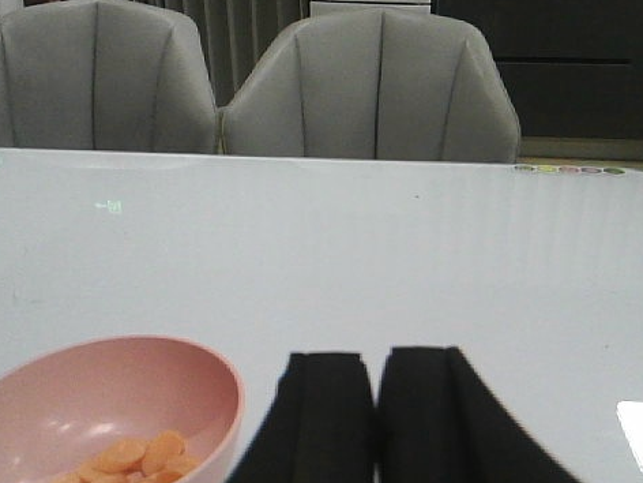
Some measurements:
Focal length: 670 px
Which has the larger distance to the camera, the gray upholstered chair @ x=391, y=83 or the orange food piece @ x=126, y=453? gray upholstered chair
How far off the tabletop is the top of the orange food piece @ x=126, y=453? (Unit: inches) 0.7
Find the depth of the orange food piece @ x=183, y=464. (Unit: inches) 13.6
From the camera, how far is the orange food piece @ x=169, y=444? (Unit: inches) 14.1
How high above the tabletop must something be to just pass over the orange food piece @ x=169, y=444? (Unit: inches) 0.8
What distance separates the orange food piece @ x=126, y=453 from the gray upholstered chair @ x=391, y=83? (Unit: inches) 34.6
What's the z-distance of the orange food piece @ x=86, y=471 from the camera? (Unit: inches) 13.6
